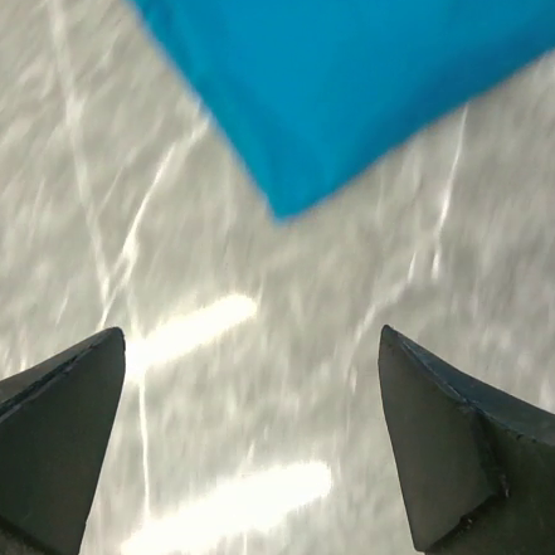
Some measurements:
Would you need to slide right to line up with the teal cloth at (x=316, y=74)?
yes
